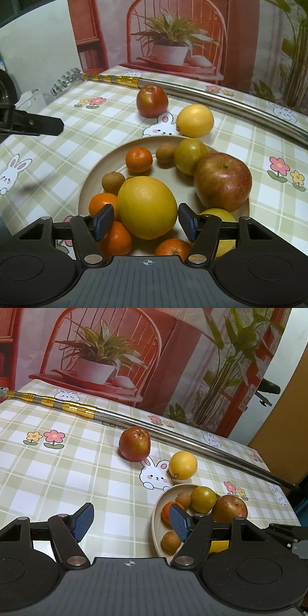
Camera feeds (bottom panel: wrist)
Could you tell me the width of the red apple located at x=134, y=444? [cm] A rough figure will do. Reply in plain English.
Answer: For the red apple located at x=134, y=444, the width is 6 cm.
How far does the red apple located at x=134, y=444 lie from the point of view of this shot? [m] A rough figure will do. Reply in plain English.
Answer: The red apple located at x=134, y=444 has a depth from the camera of 0.32 m.
